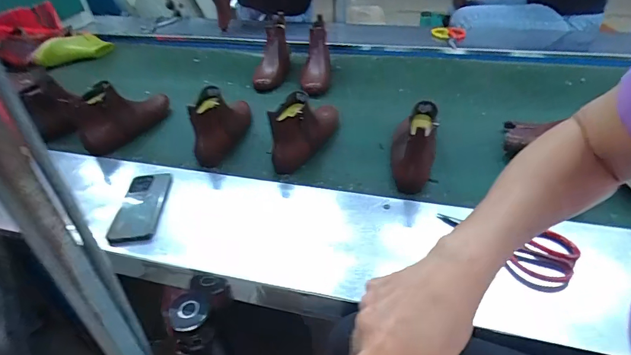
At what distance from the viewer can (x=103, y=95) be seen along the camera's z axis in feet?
2.912

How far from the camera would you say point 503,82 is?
3.643 ft

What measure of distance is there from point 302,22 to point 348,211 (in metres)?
1.063

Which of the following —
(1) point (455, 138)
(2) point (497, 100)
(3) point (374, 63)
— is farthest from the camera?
(3) point (374, 63)

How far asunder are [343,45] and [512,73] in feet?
1.715

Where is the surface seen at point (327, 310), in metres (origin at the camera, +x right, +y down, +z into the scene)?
(0.018, 0.195, 0.583)

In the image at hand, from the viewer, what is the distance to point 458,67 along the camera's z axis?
119.7 cm

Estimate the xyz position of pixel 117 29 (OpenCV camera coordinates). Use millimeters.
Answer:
(-764, -569, 1532)

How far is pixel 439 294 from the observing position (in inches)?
10.91

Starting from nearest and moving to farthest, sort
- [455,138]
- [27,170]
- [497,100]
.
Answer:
[27,170], [455,138], [497,100]

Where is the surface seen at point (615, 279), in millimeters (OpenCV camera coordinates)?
(474, 160, 626)

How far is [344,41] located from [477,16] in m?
0.470

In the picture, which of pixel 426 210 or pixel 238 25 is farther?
pixel 238 25

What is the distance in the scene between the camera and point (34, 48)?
1.319 metres

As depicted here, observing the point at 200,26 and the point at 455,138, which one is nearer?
the point at 455,138

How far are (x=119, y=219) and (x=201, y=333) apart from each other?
24.3 cm

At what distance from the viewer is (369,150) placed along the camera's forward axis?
878 mm

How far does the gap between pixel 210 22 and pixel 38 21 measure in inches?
25.22

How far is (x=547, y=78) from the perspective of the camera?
3.610ft

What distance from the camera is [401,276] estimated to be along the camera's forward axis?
0.306m

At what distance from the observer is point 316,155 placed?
866mm

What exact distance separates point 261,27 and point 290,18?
0.386 feet

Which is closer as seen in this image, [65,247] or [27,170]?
[27,170]
